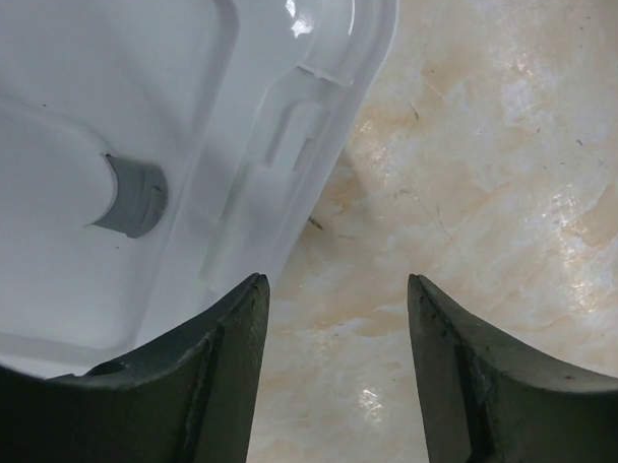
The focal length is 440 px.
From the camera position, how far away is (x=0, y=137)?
14.2cm

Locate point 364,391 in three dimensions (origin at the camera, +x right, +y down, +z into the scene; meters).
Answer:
(0.029, 0.084, 0.230)

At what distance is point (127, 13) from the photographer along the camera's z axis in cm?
12.8

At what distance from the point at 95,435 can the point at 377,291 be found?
6.16 inches

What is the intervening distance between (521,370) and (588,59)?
139 millimetres

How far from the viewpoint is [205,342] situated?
89mm

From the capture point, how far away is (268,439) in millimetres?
238

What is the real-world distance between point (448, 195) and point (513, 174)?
0.094ft

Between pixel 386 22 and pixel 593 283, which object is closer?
pixel 386 22

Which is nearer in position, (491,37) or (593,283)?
(491,37)

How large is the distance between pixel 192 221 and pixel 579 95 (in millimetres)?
154

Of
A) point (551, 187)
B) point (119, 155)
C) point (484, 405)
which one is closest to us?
point (484, 405)

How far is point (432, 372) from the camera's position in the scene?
0.107 meters

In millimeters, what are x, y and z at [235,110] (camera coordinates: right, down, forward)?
(-24, -39, 143)

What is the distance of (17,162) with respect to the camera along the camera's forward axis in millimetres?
146

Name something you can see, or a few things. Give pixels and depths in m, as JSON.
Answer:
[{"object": "white tray", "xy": [53, 139], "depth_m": 0.144}]

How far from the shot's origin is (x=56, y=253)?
0.164 metres

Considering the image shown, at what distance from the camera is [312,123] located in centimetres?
14.8
